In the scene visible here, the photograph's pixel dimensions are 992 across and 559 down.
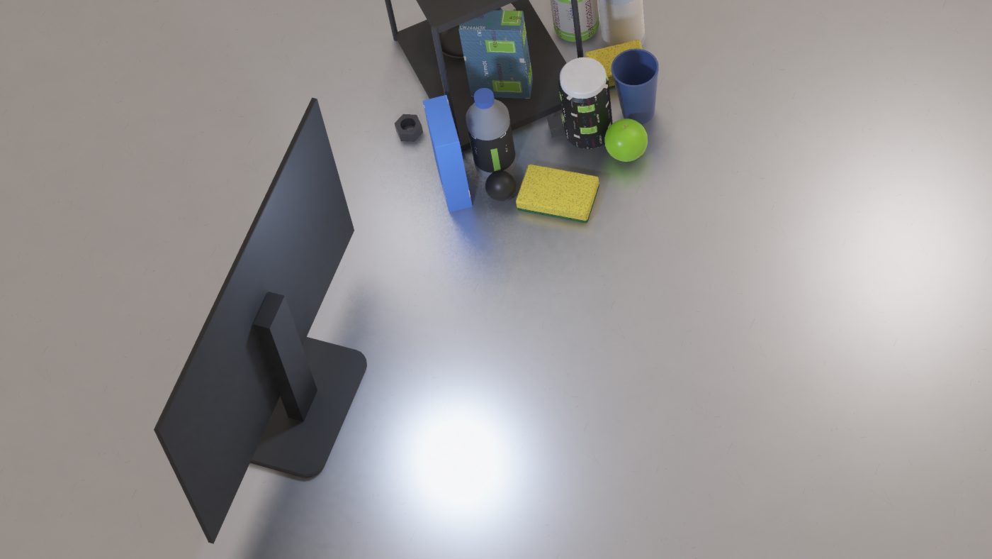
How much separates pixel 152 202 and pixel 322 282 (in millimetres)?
393

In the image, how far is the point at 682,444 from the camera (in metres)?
3.276

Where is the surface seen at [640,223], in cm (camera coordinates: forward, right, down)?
(348.4, 22.1, -8.6)

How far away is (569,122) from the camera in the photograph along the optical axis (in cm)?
351.8

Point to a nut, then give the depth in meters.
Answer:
(407, 122), 3.619 meters

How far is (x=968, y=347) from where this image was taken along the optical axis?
331.2cm

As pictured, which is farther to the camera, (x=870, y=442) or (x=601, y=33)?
(x=601, y=33)

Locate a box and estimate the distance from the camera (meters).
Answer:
[447, 153], 3.401 meters

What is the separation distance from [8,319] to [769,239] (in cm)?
117.7

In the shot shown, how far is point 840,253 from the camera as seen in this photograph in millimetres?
3418

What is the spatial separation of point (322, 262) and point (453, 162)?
0.257 metres

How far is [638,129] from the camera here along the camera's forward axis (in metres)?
3.508

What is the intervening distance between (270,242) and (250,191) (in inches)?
19.13

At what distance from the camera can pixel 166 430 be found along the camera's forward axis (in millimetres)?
2927

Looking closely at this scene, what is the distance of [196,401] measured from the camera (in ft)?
9.845

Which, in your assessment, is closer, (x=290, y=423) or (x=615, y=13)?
(x=290, y=423)

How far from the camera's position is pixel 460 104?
142.46 inches

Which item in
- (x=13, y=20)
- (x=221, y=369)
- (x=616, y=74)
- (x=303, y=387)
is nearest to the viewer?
(x=221, y=369)

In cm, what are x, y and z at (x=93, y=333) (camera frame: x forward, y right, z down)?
(347.9, -61.6, 8.3)
